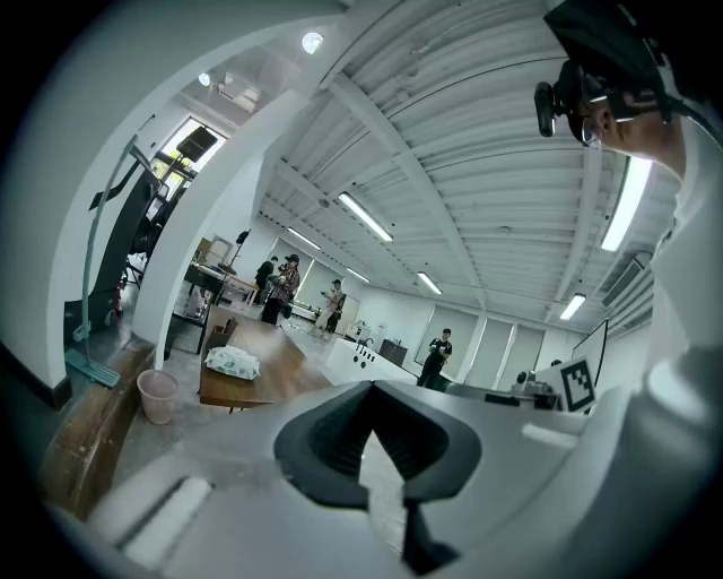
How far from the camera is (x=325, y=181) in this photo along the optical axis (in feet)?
8.282

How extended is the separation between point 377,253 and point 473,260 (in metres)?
2.038

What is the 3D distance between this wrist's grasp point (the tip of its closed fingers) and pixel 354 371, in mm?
2711

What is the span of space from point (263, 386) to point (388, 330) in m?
4.994

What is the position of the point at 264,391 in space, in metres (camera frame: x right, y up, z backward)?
(-0.348, -0.343, -0.496)

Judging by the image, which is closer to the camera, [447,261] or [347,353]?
[347,353]

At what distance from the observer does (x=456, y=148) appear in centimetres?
124.1

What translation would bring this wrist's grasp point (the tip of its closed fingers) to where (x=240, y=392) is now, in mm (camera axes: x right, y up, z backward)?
(-397, -258, -307)

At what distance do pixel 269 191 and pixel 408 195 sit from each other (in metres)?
3.420

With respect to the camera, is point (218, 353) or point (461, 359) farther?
point (461, 359)

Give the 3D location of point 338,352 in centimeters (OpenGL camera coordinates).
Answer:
(-47.6, -105.8, -293.9)

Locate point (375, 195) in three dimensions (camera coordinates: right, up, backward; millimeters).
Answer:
(161, 1493, -2383)

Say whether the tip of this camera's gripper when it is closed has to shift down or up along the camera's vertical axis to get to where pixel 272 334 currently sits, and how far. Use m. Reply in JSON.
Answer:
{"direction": "down", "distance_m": 0.242}

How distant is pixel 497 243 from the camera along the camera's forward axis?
210.5cm

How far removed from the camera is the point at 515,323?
3.533 m

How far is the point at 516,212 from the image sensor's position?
148.9 cm

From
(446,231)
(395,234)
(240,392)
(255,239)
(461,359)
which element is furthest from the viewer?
(255,239)

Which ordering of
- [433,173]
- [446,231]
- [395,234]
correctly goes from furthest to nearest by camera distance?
[395,234] > [446,231] > [433,173]

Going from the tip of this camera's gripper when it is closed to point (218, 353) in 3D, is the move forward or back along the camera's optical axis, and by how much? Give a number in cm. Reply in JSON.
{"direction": "forward", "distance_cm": 34.4}

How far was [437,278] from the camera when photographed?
424.1 cm

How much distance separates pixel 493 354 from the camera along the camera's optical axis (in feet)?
12.079

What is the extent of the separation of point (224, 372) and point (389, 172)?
8.024 feet

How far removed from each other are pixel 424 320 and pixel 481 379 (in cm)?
224.5

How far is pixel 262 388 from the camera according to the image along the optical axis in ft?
1.662

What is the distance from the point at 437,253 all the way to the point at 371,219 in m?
1.552

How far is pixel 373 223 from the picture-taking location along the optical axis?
8.398 feet

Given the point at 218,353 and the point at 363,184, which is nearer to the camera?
the point at 218,353
